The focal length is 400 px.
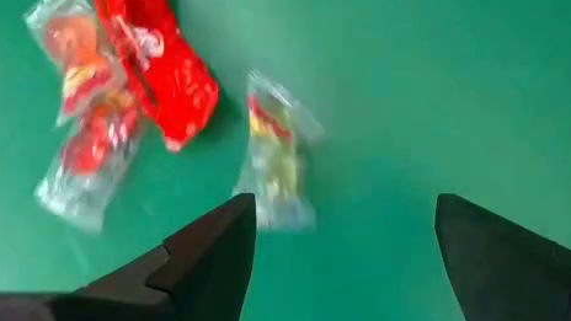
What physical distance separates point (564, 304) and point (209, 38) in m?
0.17

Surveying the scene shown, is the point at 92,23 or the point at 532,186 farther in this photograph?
the point at 92,23

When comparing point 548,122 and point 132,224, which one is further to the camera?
point 132,224

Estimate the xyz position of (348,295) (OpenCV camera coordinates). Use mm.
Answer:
(27, 58, 171)

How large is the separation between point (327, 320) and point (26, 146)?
0.548 ft

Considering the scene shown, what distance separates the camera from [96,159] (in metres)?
0.20

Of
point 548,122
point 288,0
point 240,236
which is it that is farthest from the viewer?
point 288,0

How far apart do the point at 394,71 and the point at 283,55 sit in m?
0.05

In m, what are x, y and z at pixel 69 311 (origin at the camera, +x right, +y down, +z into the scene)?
(-0.020, 0.014, 0.038)

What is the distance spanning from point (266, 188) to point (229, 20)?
3.22 inches

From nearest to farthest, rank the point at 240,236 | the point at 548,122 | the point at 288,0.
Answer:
the point at 240,236
the point at 548,122
the point at 288,0

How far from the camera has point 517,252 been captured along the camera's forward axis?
0.07 m

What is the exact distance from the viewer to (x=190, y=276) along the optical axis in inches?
2.57

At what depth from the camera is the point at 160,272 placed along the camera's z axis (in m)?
0.07

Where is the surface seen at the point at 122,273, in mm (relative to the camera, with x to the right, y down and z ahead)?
(-26, 18, 67)

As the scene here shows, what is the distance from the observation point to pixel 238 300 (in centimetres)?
9.2

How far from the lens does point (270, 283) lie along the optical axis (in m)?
0.18

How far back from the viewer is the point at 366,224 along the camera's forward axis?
17.1cm

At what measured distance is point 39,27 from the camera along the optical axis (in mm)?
207

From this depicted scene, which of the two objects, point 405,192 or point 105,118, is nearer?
point 405,192

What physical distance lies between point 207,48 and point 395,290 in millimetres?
138

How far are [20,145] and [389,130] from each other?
0.18 metres

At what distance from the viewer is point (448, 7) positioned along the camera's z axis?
0.17m
